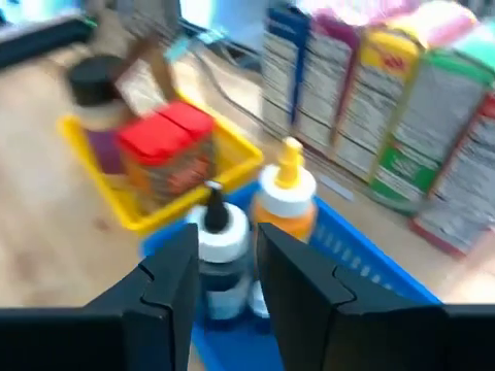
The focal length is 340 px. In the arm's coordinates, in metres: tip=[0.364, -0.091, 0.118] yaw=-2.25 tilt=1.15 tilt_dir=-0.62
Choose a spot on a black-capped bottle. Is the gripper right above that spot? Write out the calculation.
Black-capped bottle: at (220, 242)
Spot straight below the gripper: (246, 369)
Offset right in the picture ≈ -0.007 m
Offset up in the picture ≈ 0.024 m
Picture right, in the arm's axes = (cos(yaw), sin(yaw)) = (cos(-2.25), sin(-2.25)) = (-0.628, -0.778)
Picture up, in the arm's axes = (-sin(yaw), cos(yaw)) = (0.778, -0.628)
Move = offset right * picture right + offset up * picture up = -0.007 * (-0.628, -0.778) + 0.024 * (0.778, -0.628) = (0.023, -0.010) m
New position = tip + move = (0.364, -0.091) + (0.023, -0.010) = (0.387, -0.101) m
Length of the move = sqrt(0.023^2 + (-0.010)^2) = 0.025 m
Lined up (within 0.02 m)? 0.025 >= 0.02, so no
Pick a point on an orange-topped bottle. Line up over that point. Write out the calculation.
Orange-topped bottle: at (288, 196)
Spot straight below the gripper: (246, 369)
Offset right in the picture ≈ 0.028 m
Offset up in the picture ≈ 0.050 m
Picture right, in the arm's axes = (cos(yaw), sin(yaw)) = (cos(-2.25), sin(-2.25)) = (-0.628, -0.778)
Picture up, in the arm's axes = (-sin(yaw), cos(yaw)) = (0.778, -0.628)
Move = offset right * picture right + offset up * picture up = 0.028 * (-0.628, -0.778) + 0.050 * (0.778, -0.628) = (0.021, -0.053) m
New position = tip + move = (0.364, -0.091) + (0.021, -0.053) = (0.385, -0.144) m
Length of the move = sqrt(0.021^2 + (-0.053)^2) = 0.057 m
Already lined up (within 0.02 m)? 0.057 >= 0.02, so no
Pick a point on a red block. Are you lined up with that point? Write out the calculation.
Red block: at (168, 139)
Spot straight below the gripper: (246, 369)
Offset right in the picture ≈ -0.039 m
Offset up in the picture ≈ 0.115 m
Picture right, in the arm's axes = (cos(yaw), sin(yaw)) = (cos(-2.25), sin(-2.25)) = (-0.628, -0.778)
Picture up, in the arm's axes = (-sin(yaw), cos(yaw)) = (0.778, -0.628)
Move = offset right * picture right + offset up * picture up = -0.039 * (-0.628, -0.778) + 0.115 * (0.778, -0.628) = (0.114, -0.042) m
New position = tip + move = (0.364, -0.091) + (0.114, -0.042) = (0.478, -0.133) m
Length of the move = sqrt(0.114^2 + (-0.042)^2) = 0.121 m
Lined up (within 0.02 m)? 0.121 >= 0.02, so no
